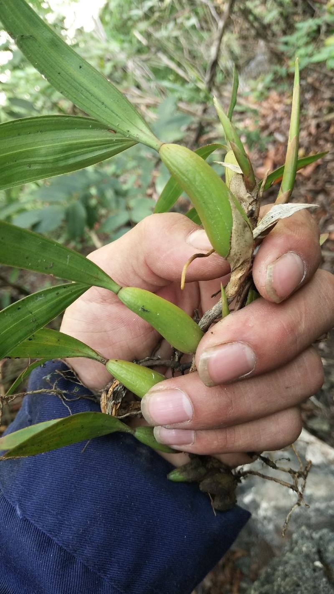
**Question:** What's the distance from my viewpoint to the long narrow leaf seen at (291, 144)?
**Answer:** Approx. 133 millimetres.

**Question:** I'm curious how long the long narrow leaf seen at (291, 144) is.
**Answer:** Approx. 43 millimetres.

